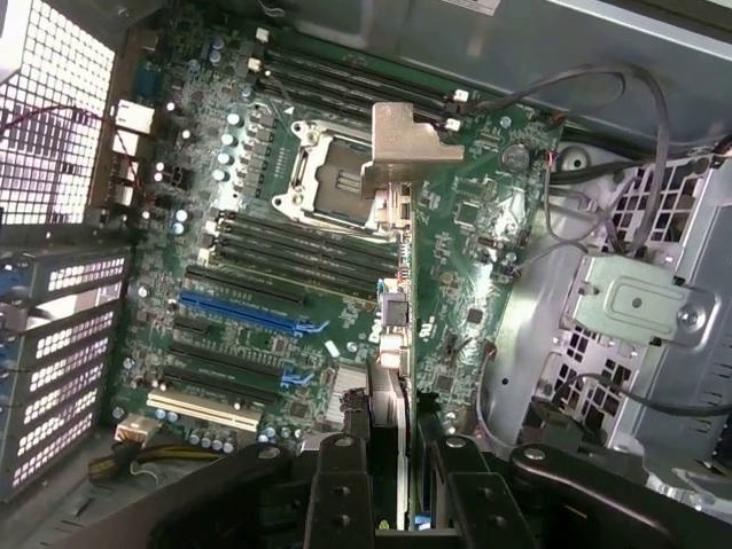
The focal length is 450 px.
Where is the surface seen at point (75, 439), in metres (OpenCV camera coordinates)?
(-0.209, 0.119, 0.320)

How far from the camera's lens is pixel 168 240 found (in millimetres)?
336

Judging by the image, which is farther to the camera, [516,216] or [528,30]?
[516,216]

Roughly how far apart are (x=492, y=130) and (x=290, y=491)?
30.6 centimetres

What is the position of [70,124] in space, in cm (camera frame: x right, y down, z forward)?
(-17.2, -8.8, 26.1)

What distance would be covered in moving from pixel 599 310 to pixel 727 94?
0.434 feet

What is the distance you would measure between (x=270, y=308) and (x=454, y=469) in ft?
0.87

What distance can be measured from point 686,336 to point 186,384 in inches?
13.74

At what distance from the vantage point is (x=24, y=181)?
23.6cm

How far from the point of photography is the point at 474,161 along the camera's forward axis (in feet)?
1.11

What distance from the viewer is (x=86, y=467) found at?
1.011 feet

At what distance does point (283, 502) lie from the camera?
0.09 m

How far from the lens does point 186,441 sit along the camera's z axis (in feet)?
1.16

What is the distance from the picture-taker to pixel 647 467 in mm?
243

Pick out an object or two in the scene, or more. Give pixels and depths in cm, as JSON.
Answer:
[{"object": "empty CPU socket", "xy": [327, 171], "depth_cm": 33.2}]

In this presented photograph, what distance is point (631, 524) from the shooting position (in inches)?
3.18

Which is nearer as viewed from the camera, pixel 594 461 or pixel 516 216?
pixel 594 461
